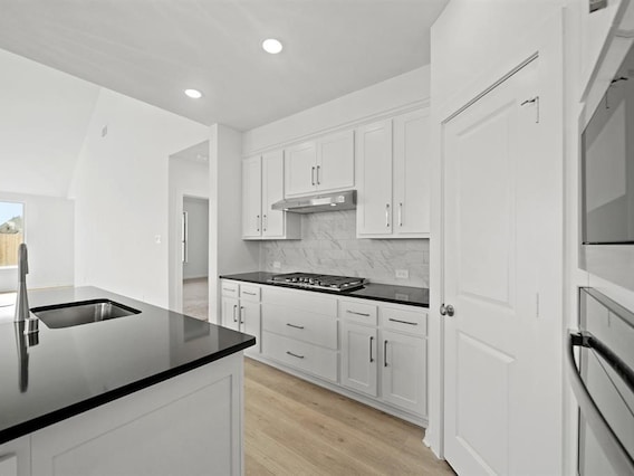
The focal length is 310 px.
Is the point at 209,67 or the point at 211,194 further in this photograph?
the point at 211,194

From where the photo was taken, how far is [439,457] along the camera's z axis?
1.84 meters

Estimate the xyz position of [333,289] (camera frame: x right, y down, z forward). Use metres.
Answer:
(0.14, 0.44, 2.64)

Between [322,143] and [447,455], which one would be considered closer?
[447,455]

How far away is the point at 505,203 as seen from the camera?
4.50ft

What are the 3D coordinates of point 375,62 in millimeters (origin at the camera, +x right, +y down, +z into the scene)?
(462, -1389, 2441)

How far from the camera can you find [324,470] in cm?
175

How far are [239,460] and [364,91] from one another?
2.87 meters

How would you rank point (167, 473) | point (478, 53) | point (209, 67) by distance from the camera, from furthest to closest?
point (209, 67)
point (478, 53)
point (167, 473)

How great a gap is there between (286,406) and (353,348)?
694 mm

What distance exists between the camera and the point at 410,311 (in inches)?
86.7

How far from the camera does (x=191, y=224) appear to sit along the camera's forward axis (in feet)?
28.1

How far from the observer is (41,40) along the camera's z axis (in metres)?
2.12

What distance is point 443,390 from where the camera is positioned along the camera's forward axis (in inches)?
71.4

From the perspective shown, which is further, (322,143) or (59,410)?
(322,143)

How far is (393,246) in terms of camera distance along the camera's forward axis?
2.95 m

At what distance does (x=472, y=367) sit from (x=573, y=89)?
1.25 m

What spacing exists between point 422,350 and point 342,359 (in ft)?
2.37

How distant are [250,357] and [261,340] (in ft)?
1.18

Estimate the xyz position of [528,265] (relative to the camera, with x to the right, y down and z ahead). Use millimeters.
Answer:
(836, 109, 1229)

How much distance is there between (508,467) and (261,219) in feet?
9.97

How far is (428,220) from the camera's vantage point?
244cm

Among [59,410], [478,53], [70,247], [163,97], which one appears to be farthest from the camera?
[70,247]
